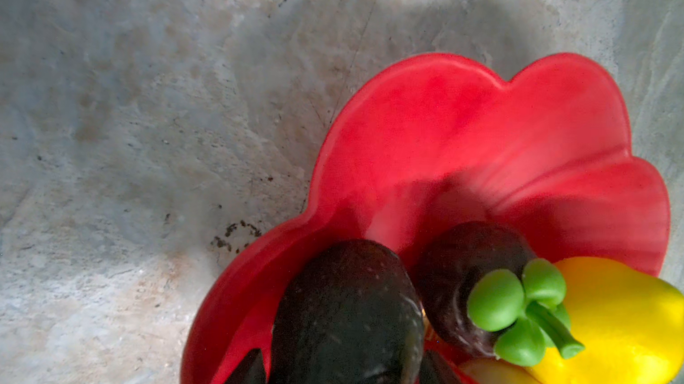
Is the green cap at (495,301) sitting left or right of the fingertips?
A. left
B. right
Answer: B
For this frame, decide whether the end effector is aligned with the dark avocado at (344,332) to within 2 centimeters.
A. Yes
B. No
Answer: A
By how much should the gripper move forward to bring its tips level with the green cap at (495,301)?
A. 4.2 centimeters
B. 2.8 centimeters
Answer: B
